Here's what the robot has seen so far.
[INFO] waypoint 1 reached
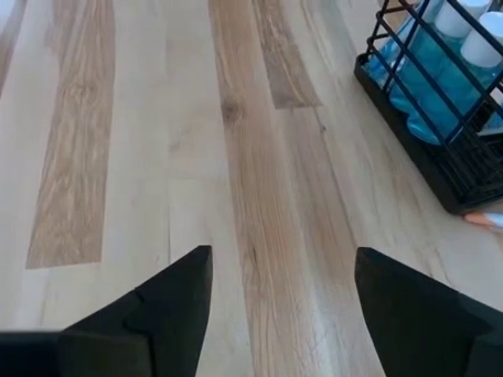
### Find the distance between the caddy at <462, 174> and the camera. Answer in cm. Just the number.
24.3

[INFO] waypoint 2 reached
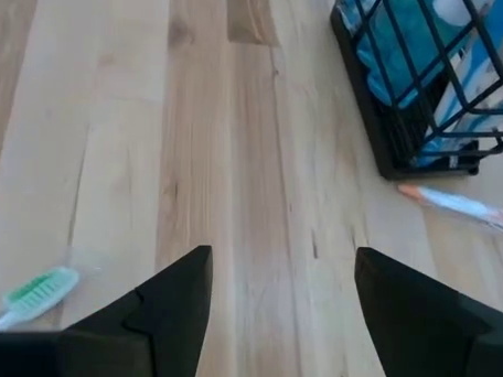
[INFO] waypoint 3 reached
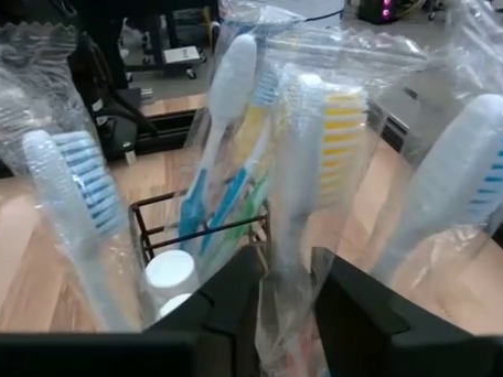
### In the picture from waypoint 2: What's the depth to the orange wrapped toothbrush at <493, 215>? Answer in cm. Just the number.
25.2

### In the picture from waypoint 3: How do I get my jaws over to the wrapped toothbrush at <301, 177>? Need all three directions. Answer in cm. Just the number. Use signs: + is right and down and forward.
0.1, -3.1, -1.6

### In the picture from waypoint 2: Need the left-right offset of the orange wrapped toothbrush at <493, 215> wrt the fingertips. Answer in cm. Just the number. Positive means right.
16.2

